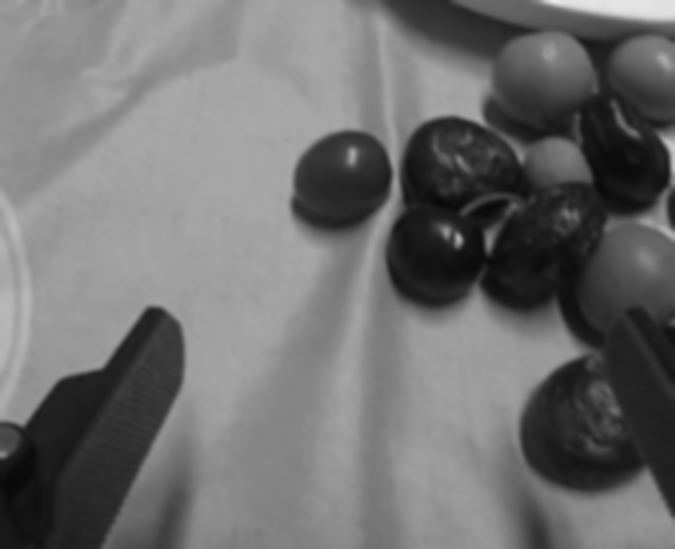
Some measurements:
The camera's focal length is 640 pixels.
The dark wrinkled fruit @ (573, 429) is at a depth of 15.4 cm.
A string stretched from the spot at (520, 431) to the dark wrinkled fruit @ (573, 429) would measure 2.2 cm.
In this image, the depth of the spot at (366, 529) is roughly 15.5 cm.
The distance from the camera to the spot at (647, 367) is 9.4 cm.
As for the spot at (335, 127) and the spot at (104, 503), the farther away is the spot at (335, 127).
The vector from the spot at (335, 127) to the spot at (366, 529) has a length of 14.6 cm.
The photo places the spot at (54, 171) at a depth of 21.8 cm.
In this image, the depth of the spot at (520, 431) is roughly 17.4 cm.
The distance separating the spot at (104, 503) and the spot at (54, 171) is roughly 16.7 cm.
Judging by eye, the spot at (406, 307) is 19.6 cm from the camera.
